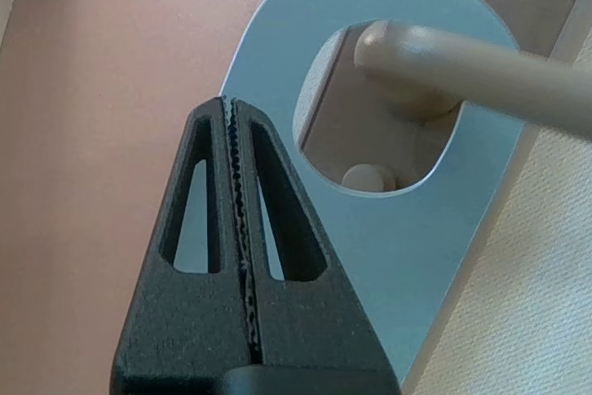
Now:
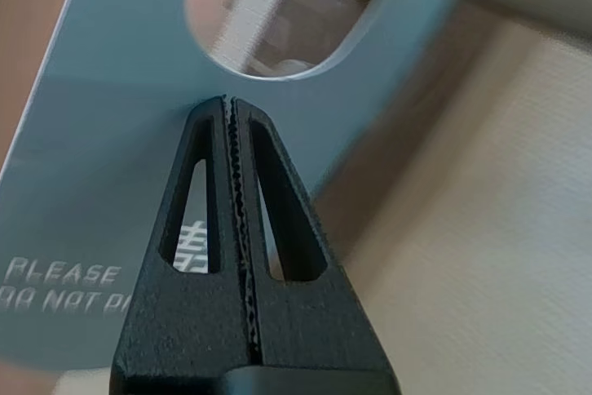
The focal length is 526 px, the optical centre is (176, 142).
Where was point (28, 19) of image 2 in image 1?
[25, 128]
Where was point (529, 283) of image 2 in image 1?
out of view
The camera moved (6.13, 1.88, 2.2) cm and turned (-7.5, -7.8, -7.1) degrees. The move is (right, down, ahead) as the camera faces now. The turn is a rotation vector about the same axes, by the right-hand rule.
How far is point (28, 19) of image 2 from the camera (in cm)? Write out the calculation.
In image 1: (25, 128)
Lens distortion: small
Corrected for the turn = (25, 128) rotated by (7.5, 7.8, 7.1) degrees = (105, 46)
Shift in x = 105 - 28 = 77 px
Pixels from centre = 105 - 176 = -71 px
Depth = (focal length · move right - pixels from centre · move ahead) / shift = (526 · 6.13 - (-71) · 2.2) / 77 = (3224.38 - (-156.2)) / 77 = 3380.58 / 77 = 43.9 cm
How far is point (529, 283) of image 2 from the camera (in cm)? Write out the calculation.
In image 1: out of view, so can't triangulate
Depth by eye ≈ 12.1 cm
